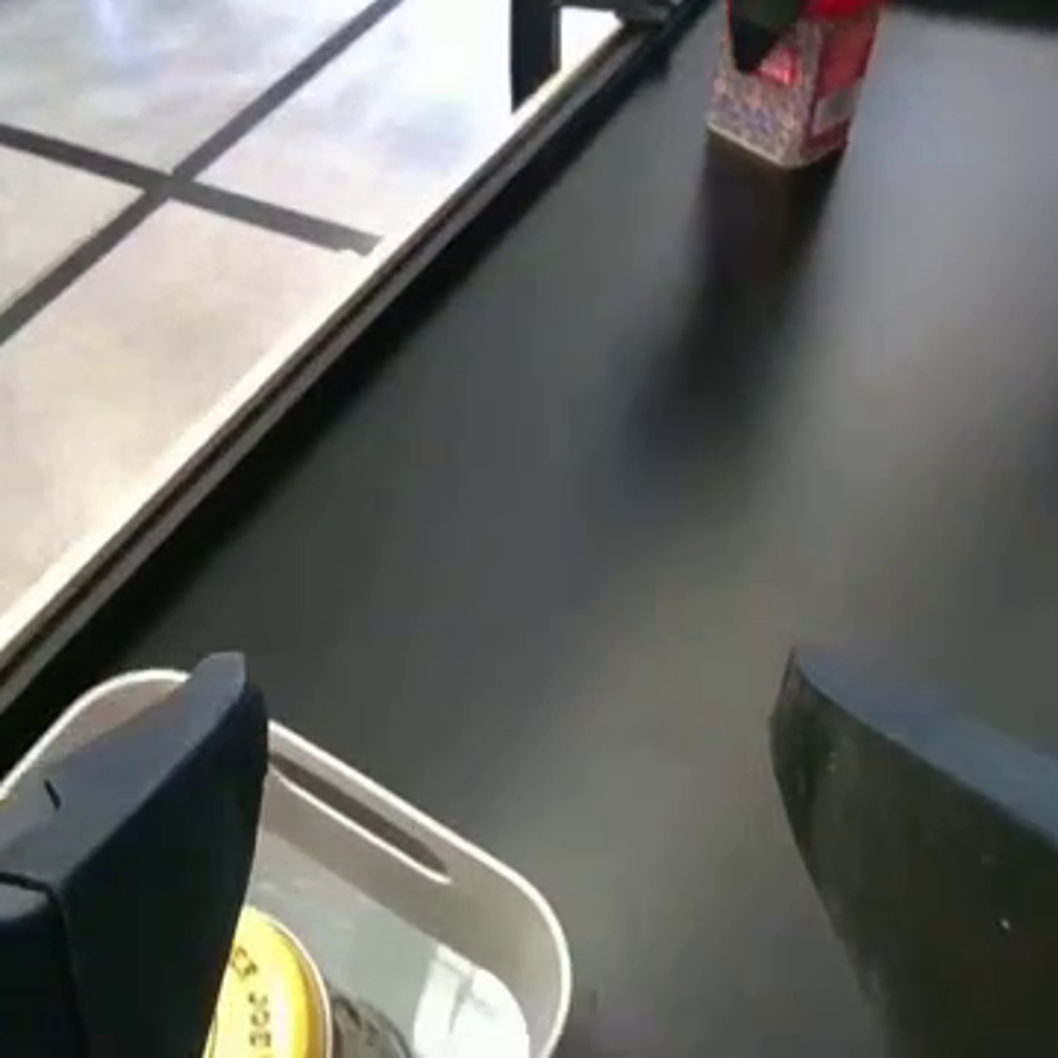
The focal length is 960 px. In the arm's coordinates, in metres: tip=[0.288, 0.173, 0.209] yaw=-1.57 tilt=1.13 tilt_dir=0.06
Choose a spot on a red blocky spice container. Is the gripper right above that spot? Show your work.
Red blocky spice container: at (794, 57)
Going straight down, the gripper lands at: (549, 1021)
Offset right in the image ≈ 0.153 m
Offset up in the image ≈ 0.410 m
Image right, in the arm's axes = (cos(yaw), sin(yaw)) = (cos(-1.57), sin(-1.57)) = (0.001, -1.000)
Image up, in the arm's axes = (-sin(yaw), cos(yaw)) = (1.000, 0.001)
Move = offset right · image right + offset up · image up = 0.153 · (0.001, -1.000) + 0.410 · (1.000, 0.001) = (0.410, -0.153) m
Target = tip + move = (0.288, 0.173) + (0.410, -0.153) = (0.698, 0.020) m
Length of the move = √(0.410² + (-0.153)²) = 0.438 m
Lined up (within 0.02 m)? 0.438 ≥ 0.02, so no
